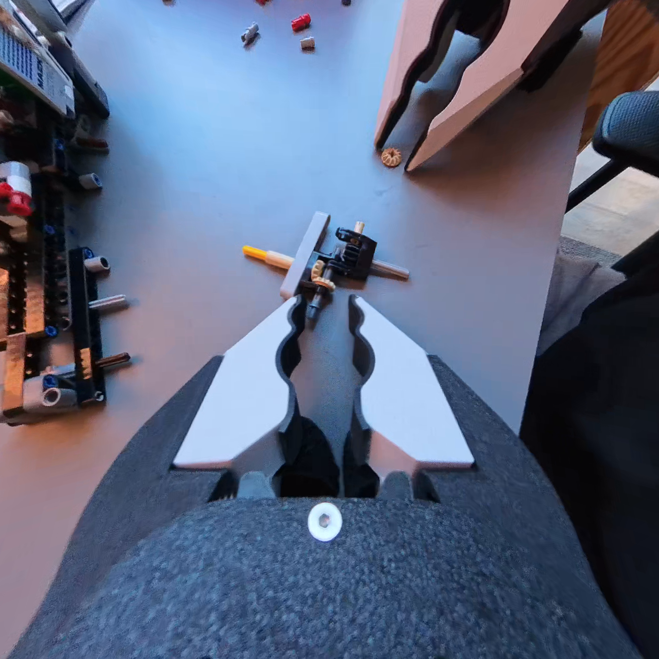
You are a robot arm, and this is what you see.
less depth (the small sub-assembly at column 333, row 255 vs the chair at column 631, row 125):
The small sub-assembly.
lens-to-gear at column 391, row 157 distance:
0.18 metres.
depth reading for pixel column 338, row 293:
0.16 metres.
pixel column 395, row 293 z-depth:
0.16 metres.
